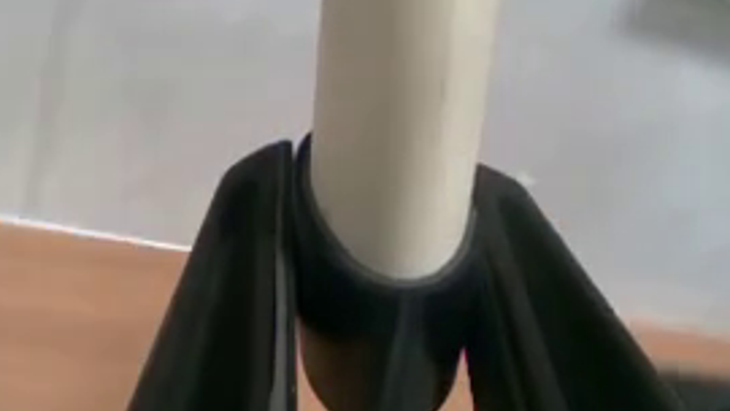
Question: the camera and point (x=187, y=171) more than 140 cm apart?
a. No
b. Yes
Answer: a

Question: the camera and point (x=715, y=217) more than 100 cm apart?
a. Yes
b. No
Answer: b

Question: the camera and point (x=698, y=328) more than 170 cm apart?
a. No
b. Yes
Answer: a

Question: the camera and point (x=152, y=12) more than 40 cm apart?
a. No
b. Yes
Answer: b

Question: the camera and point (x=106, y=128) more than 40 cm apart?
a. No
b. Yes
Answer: b

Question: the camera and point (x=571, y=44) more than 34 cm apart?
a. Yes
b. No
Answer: a

